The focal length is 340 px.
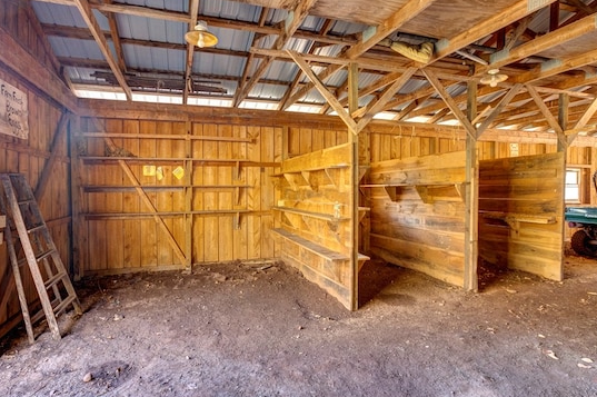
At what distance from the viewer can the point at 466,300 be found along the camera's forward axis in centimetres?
408

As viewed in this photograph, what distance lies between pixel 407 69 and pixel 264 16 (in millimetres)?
1756

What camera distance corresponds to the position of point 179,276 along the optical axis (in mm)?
5252

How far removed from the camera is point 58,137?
4.52 m

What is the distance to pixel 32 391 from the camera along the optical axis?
7.43 feet

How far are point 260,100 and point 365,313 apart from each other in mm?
4118

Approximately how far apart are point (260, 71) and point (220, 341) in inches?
133

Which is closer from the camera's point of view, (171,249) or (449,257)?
(449,257)

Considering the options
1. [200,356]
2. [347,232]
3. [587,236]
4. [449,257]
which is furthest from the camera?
[587,236]

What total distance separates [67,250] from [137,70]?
2.78 m

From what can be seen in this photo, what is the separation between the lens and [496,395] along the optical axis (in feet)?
7.24

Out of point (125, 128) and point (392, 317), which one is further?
point (125, 128)

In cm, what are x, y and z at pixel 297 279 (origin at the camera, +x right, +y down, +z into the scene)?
(-2, 121, 502)

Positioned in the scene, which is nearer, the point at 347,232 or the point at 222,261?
the point at 347,232

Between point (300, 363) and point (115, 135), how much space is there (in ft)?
14.7

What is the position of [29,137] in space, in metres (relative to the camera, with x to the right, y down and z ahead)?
(-2.88, -0.65, 3.71)

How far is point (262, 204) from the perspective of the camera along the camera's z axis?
617cm

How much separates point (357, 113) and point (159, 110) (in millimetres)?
3370

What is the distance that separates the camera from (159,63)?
4949 mm

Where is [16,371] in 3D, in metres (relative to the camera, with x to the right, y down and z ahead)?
(-2.09, 1.29, 2.51)

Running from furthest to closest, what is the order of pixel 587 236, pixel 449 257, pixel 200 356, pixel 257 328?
pixel 587 236 → pixel 449 257 → pixel 257 328 → pixel 200 356

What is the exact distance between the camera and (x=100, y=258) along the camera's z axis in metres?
5.36

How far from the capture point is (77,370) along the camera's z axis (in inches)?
99.8
